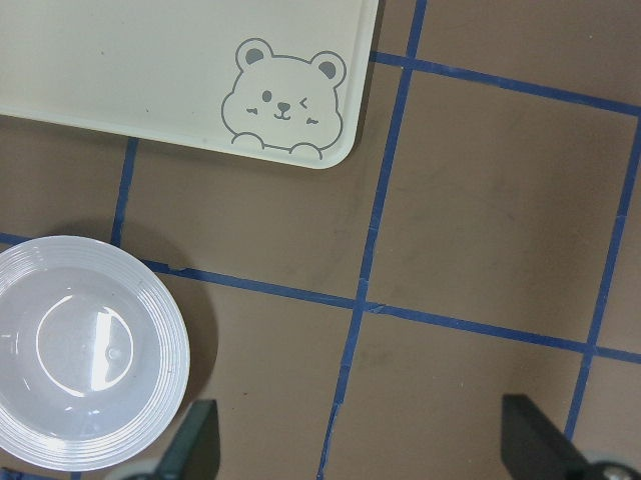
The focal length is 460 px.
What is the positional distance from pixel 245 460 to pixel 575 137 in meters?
0.460

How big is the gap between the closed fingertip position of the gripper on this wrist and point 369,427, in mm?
339

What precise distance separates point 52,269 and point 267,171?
0.218 meters

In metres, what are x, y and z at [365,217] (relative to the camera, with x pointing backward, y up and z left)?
(-0.453, 0.019, -0.038)

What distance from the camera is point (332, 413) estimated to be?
46.8cm

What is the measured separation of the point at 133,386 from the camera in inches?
17.66

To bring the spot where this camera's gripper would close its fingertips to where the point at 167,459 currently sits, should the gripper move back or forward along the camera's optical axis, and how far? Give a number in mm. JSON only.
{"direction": "back", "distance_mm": 48}

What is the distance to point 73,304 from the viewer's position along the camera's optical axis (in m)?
0.444

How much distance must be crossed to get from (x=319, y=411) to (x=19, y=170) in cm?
37.7

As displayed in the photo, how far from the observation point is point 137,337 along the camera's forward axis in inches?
17.57

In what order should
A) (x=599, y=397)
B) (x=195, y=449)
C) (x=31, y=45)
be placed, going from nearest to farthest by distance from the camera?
(x=195, y=449) < (x=31, y=45) < (x=599, y=397)

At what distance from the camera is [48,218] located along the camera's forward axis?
1.469 ft

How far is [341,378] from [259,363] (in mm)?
83

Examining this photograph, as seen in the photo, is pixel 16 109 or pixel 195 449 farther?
pixel 16 109

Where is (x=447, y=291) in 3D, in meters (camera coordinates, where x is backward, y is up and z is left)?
(-0.460, -0.054, -0.120)

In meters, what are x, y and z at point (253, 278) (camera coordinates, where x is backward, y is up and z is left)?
(-0.456, -0.041, 0.072)

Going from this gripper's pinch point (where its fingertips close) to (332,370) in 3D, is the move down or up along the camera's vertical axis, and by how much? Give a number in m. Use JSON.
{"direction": "down", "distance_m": 0.074}

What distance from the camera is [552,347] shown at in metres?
0.467

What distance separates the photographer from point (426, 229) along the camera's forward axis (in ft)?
1.493

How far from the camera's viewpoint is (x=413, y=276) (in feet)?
1.505

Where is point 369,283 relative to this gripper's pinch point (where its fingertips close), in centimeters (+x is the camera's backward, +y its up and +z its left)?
(-29.9, 1.4, -3.1)

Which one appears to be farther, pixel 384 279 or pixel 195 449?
pixel 384 279

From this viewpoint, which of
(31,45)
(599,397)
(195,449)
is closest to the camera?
(195,449)

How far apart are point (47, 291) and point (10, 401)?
0.370 feet

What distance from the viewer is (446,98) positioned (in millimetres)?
445

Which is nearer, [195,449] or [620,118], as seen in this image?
[195,449]

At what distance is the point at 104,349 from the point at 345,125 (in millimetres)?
319
